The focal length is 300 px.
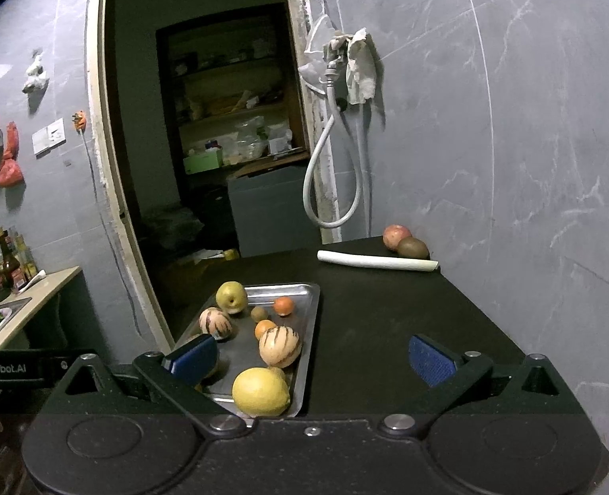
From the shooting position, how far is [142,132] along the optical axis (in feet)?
5.86

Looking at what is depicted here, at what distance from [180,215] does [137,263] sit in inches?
32.65

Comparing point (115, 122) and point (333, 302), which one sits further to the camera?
point (115, 122)

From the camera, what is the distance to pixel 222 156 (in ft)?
6.74

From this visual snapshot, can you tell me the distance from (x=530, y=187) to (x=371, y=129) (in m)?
0.57

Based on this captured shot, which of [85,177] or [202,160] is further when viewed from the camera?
[202,160]

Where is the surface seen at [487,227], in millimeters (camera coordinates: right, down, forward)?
(262, -32, 369)

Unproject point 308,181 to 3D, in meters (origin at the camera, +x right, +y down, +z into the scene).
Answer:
(0.010, -0.183, 0.807)

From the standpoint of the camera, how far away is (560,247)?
0.23 meters

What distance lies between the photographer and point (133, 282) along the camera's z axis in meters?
0.97

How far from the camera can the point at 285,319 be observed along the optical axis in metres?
0.46

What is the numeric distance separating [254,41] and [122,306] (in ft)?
6.55

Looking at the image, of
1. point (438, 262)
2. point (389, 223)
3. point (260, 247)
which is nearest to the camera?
point (438, 262)

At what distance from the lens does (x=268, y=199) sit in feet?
4.33

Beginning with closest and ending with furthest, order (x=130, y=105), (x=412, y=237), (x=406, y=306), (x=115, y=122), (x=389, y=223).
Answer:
(x=406, y=306) < (x=412, y=237) < (x=389, y=223) < (x=115, y=122) < (x=130, y=105)

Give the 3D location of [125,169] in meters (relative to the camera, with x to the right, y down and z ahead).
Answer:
(-0.668, -0.297, 0.941)

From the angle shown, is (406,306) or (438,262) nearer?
(406,306)

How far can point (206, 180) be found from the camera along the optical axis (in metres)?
2.06

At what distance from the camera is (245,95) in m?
1.93

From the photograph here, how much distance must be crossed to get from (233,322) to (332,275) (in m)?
0.21

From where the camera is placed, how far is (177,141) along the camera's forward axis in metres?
1.93

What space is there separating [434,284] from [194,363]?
47.9cm

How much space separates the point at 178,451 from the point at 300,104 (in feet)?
7.14
